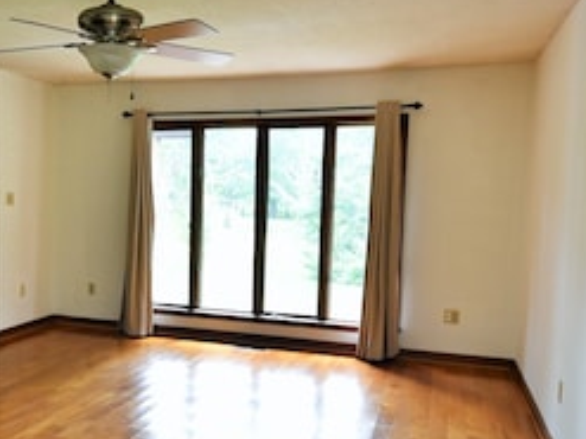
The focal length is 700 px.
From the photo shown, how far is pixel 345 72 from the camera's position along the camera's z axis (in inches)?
245

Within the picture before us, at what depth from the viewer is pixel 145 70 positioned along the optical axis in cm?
605

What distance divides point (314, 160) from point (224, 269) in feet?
4.30

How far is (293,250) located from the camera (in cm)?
644

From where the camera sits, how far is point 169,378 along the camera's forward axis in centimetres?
515

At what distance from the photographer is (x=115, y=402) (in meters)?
4.46

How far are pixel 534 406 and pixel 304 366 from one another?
1.67 m

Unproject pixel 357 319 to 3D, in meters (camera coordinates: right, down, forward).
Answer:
(0.51, 0.87, 6.32)

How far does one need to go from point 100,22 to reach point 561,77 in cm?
276

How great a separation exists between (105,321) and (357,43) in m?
3.59

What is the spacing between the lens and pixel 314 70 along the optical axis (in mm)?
6125

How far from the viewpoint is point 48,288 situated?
22.3ft

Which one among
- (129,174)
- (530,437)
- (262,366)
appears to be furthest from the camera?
(129,174)

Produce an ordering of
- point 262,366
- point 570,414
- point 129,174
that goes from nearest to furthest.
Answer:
point 570,414 → point 262,366 → point 129,174

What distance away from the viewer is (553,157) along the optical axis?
15.0 feet

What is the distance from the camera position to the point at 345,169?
629cm

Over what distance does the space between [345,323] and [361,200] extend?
108cm

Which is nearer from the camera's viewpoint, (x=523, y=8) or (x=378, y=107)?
(x=523, y=8)

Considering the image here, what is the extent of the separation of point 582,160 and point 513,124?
2.40 metres

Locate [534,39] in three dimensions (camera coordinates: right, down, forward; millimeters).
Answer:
(1525, -1176, 5117)

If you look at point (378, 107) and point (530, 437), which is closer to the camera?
point (530, 437)

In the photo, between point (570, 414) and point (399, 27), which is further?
point (399, 27)

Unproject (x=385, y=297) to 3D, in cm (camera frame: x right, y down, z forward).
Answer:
(71, 65, 602)
